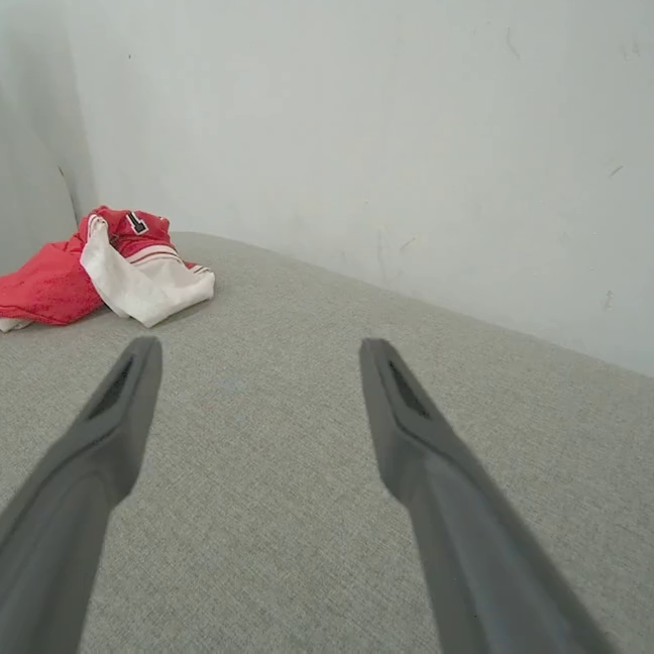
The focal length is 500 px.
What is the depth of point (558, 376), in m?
0.36
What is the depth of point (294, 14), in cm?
63.8
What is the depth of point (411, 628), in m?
0.20
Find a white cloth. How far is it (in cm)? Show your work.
Position in the image: (147, 284)
Endpoints: (81, 254), (196, 303)
Size in pixels = √((196 - 81)² + (303 - 254)²) = 125 px
True size ≈ 10.6 cm
Distance = focal length · true size / size in pixels = 500 · 10.6 / 125 = 42.4 cm
